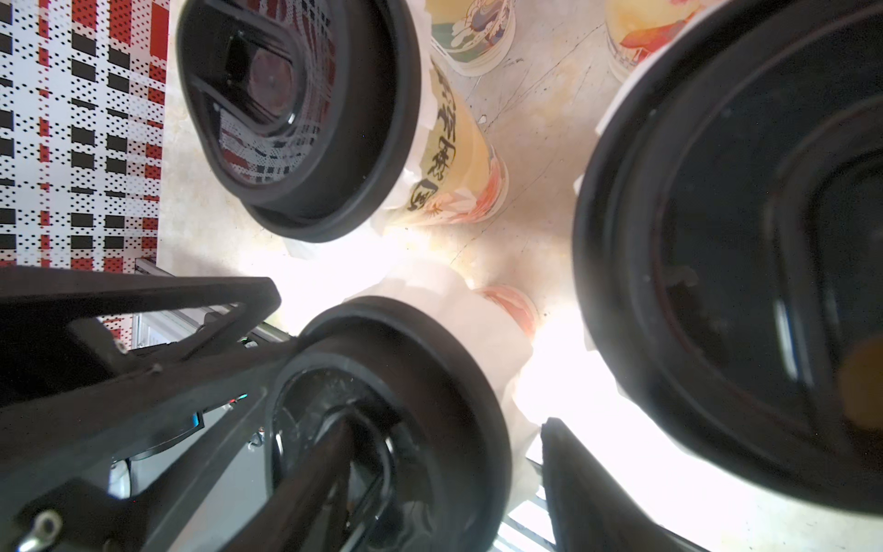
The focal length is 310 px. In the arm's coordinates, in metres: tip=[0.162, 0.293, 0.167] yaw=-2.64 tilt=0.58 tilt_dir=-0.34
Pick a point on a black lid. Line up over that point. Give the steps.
Black lid: at (301, 77)
Where the gripper would land: (529, 333)
Gap right in the picture ≈ -0.031 m
Gap up in the picture ≈ 0.098 m
Picture right, in the arm's axes = (cos(yaw), sin(yaw)) = (cos(-2.64), sin(-2.64)) = (-0.877, -0.481)
Picture up, in the arm's axes = (-sin(yaw), cos(yaw)) = (0.481, -0.877)
Move = gap right * picture right + gap up * picture up = -0.031 * (-0.877, -0.481) + 0.098 * (0.481, -0.877) = (0.074, -0.071) m
New position = tip + move = (0.162, 0.293) + (0.074, -0.071) = (0.236, 0.222) m
Length of the move = sqrt(0.074^2 + (-0.071)^2) = 0.103 m
Lined up already (within 0.02 m)? 0.103 >= 0.02, so no
